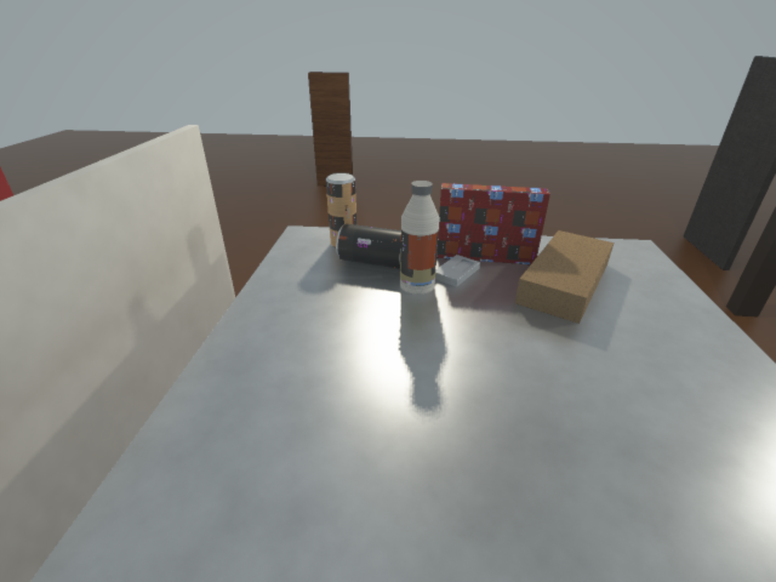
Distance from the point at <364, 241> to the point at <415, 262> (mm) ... 118 mm
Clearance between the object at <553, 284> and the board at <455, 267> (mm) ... 91 mm
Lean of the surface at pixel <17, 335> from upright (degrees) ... 0°
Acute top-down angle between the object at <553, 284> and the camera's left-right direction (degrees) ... 57°
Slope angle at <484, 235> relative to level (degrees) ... 90°
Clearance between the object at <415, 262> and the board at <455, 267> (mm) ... 7 mm
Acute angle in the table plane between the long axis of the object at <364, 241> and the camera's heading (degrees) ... 73°
